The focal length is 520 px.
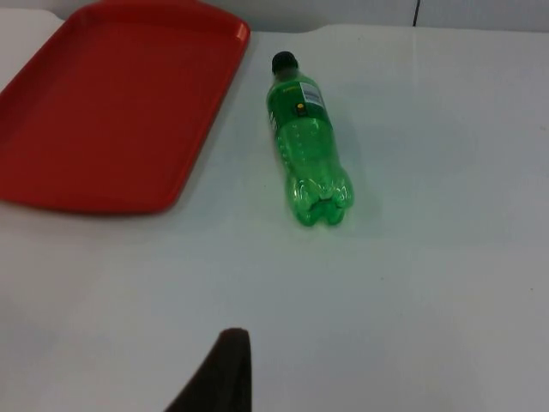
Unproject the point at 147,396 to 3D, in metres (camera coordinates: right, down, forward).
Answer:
(-0.094, 0.132, 0.396)

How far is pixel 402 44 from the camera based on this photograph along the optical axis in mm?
684

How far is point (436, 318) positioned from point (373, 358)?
2.54 inches

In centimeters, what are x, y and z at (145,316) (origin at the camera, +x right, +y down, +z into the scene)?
(-10.7, 8.0, 43.9)

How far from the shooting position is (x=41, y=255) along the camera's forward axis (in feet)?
1.583

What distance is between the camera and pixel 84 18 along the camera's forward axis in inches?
28.34

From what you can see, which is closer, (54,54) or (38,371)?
(38,371)

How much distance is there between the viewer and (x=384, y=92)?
623 millimetres

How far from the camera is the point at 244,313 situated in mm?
438

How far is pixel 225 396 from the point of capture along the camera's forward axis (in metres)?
0.083

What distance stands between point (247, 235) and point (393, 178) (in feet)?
0.535

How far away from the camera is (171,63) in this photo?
2.187ft

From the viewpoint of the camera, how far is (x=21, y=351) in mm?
423

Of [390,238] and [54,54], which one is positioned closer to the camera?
[390,238]

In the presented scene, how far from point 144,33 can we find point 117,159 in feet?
0.798

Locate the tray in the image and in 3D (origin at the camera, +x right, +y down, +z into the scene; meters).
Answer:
(102,111), at (-0.198, -0.127, 0.609)

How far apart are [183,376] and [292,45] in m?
0.461

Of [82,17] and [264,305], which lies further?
[82,17]
